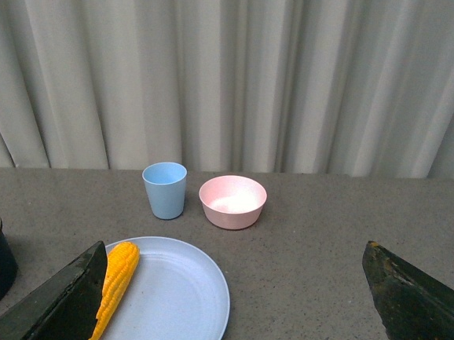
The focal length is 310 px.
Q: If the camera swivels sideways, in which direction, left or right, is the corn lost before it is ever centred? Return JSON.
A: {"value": "right"}
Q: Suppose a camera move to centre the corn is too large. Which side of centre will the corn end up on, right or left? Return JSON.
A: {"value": "right"}
